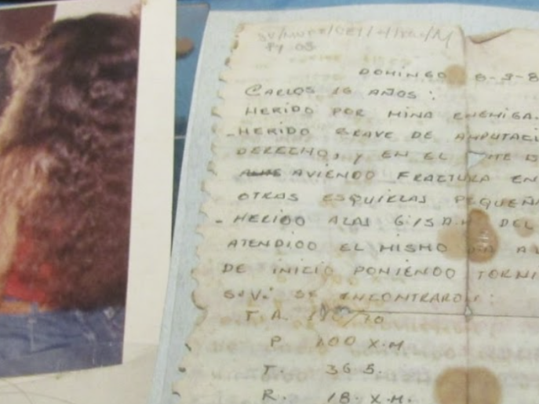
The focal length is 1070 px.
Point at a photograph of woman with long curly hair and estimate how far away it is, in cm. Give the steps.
Pixel: (47, 212)
Edges: (6, 374), (99, 14)
Span in pixels = sqrt((99 - 6)^2 + (374 - 14)^2) = 372 px
Actual span ≈ 10.6 cm
Distance = focal length * actual span / span in pixels = 1070 * 10.6 / 372 = 30.5 cm
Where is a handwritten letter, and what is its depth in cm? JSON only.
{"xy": [464, 403], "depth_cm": 26.8}
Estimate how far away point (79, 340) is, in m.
0.29
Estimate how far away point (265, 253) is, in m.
0.29
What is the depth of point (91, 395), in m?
0.28
